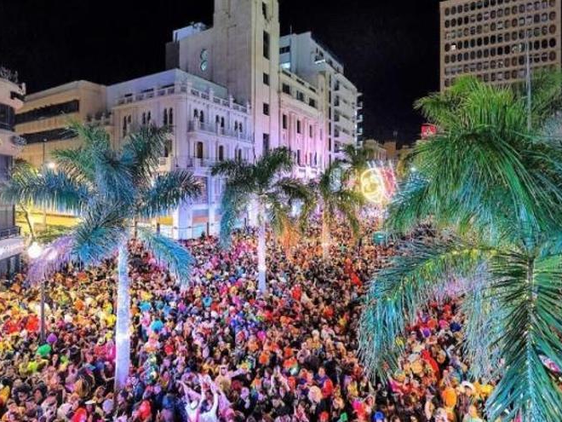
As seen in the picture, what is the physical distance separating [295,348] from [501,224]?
6.09 m

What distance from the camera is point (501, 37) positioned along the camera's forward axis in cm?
7328

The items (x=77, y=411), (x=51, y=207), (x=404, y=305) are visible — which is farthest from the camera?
(x=51, y=207)

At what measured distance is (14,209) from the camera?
2070 cm

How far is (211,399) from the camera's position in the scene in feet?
24.0

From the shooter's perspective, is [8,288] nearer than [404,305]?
No

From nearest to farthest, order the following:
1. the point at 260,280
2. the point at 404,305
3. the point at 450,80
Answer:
the point at 404,305
the point at 260,280
the point at 450,80

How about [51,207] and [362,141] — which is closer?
[51,207]

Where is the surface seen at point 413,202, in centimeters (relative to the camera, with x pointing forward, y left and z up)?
(557, -183, 12)

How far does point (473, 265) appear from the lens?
497cm

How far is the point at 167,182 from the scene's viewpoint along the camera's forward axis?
32.0 feet

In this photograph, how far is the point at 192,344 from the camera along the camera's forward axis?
32.2 feet

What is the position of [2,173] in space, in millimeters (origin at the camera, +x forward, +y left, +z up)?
(18016, 12138, 1637)

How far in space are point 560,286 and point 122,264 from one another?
8.25 m

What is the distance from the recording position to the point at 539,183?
14.2 feet

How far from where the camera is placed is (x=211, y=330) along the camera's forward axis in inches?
413

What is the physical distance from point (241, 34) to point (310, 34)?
20144 mm

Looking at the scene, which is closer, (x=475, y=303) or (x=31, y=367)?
(x=475, y=303)

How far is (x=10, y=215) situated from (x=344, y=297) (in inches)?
669

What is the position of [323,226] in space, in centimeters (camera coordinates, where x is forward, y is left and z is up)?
(2061, -216, -78)

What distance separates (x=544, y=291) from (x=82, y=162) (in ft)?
30.2

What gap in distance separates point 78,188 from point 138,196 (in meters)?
1.49

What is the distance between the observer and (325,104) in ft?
193
